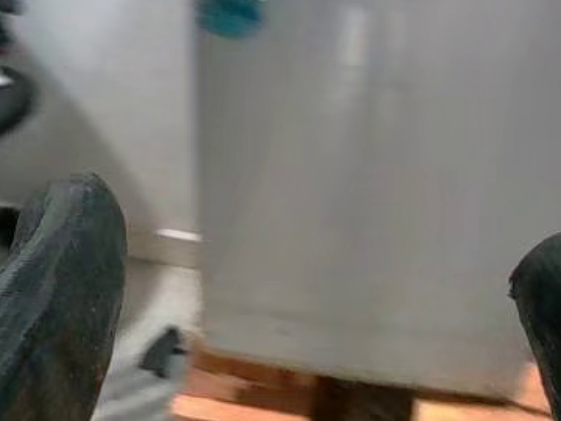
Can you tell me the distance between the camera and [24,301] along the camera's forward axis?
6.7 cm

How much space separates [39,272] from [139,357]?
44.71 inches

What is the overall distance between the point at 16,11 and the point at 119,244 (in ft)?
3.644

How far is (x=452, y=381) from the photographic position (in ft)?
2.705

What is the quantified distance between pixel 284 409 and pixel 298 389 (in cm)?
4.4

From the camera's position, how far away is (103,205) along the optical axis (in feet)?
0.311

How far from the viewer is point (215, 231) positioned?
776 millimetres

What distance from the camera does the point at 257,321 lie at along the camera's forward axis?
827 millimetres

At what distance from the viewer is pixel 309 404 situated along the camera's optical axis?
917mm

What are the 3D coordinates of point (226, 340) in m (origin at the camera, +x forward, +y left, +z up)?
(0.854, 0.074, -0.177)

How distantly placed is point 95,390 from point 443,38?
1.930ft

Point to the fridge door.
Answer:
(396,102)

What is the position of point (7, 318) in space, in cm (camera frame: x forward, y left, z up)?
(6.5, 2.8, -1.1)

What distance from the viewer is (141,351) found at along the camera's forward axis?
116.8cm

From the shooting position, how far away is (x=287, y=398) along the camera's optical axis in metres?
0.919
